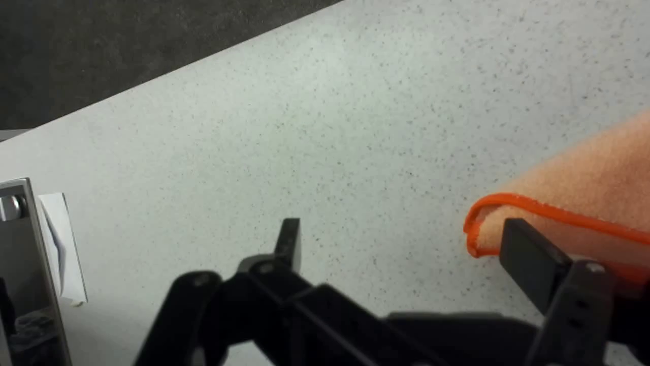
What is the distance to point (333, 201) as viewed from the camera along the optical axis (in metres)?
0.277

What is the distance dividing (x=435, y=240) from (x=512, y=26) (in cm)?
12.9

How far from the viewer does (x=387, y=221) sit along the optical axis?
25.5cm

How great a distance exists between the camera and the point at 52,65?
212.5 centimetres

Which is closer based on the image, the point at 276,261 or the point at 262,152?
the point at 276,261

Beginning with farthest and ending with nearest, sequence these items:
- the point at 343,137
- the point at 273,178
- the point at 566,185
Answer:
1. the point at 273,178
2. the point at 343,137
3. the point at 566,185

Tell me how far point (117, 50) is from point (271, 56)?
6.152ft

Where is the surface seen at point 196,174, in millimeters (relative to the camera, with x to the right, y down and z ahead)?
(-126, -10, 361)

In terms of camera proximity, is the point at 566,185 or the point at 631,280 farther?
the point at 566,185

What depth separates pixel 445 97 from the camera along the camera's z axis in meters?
0.220

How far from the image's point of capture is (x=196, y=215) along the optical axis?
1.218 feet

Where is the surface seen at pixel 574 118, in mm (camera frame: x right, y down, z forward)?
(124, -33, 187)

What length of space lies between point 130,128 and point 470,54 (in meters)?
0.360

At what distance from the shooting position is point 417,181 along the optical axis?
9.38 inches

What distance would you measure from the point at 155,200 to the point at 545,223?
0.369 metres

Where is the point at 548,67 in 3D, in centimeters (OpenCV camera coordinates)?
(11.3, -6.0, 19.0)

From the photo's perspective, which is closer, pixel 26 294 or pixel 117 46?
pixel 26 294

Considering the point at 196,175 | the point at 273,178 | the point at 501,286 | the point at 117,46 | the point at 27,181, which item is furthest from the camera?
the point at 117,46

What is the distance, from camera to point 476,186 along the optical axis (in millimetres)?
219

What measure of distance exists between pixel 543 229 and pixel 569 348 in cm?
13.1

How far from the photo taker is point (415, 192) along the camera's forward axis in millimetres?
240

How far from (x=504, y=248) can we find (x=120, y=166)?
42.7 cm

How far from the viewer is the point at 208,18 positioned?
4.825 feet
